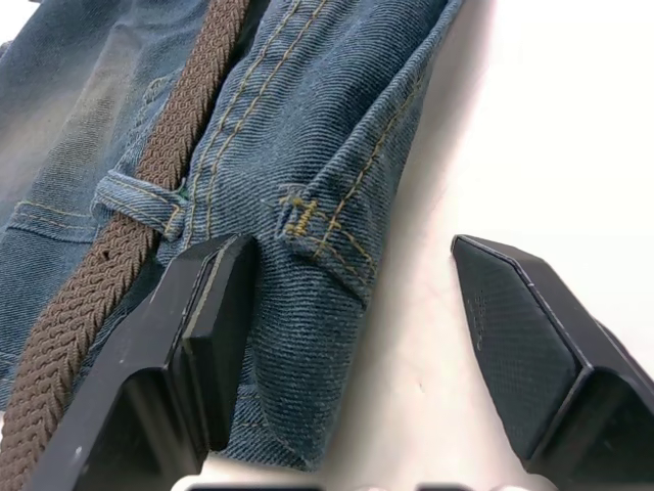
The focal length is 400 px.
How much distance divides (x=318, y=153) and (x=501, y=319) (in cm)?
5.1

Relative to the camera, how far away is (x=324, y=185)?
0.087 metres

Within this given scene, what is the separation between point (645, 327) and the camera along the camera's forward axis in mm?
85

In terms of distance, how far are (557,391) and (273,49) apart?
10.5 centimetres

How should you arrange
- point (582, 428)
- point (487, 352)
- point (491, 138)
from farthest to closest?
1. point (491, 138)
2. point (487, 352)
3. point (582, 428)

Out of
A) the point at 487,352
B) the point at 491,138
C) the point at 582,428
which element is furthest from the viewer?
the point at 491,138

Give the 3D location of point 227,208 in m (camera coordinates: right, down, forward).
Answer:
(-0.023, -0.008, 0.095)

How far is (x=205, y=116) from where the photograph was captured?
0.398 ft

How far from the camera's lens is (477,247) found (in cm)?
8.9

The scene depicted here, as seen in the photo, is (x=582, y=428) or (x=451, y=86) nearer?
(x=582, y=428)

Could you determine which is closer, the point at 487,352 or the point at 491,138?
the point at 487,352

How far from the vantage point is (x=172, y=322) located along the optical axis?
6.2 centimetres

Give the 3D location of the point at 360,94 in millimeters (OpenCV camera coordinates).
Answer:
(9, -36, 98)

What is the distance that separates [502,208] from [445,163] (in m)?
0.024

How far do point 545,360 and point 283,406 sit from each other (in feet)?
0.167

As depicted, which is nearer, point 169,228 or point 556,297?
point 556,297

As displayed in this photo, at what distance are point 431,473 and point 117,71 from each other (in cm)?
20.0

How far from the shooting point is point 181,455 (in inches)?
2.52

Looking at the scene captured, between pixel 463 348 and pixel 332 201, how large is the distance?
5.0 centimetres

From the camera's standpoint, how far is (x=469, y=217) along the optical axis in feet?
0.374

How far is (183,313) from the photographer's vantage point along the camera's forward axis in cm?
6.3

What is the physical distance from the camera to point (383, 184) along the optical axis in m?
0.095

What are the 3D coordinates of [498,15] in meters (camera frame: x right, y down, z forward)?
(0.061, -0.080, 0.140)
